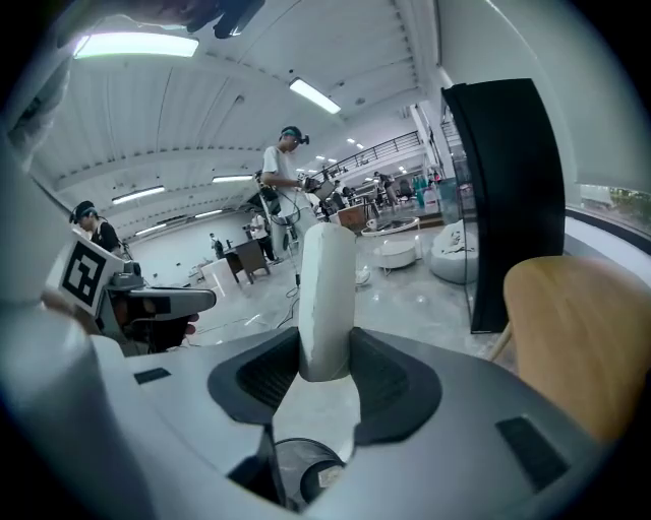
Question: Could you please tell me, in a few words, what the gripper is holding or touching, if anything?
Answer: A white, rounded block-like object.

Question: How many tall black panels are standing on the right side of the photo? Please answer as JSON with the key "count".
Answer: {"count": 1}

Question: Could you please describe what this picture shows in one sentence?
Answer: A fisheye view from a gripper shows a white object between its dark jaws in a bright, spacious indoor workspace, with people wearing headgear, furniture and a tall black panel in the background.

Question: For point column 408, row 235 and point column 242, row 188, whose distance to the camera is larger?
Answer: point column 242, row 188

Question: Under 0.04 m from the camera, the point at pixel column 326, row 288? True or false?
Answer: false

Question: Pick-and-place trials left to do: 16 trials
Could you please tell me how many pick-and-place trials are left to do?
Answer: There are 16 trials left to do.

